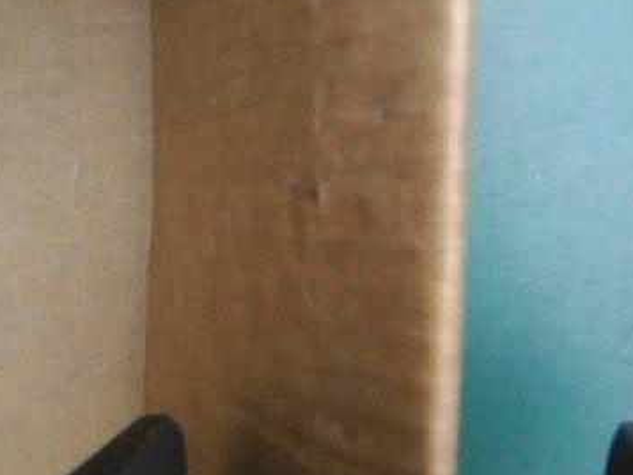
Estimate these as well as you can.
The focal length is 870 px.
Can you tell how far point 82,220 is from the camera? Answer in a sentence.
It's roughly 0.188 meters from the lens.
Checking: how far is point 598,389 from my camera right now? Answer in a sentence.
It's roughly 0.181 meters from the lens.
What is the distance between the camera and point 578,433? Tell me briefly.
Estimated at 0.182 meters.
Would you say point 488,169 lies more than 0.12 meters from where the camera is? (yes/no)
yes
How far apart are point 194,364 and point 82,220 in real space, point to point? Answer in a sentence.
It comes to 0.053 meters.
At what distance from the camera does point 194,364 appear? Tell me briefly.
Approximately 0.151 meters.
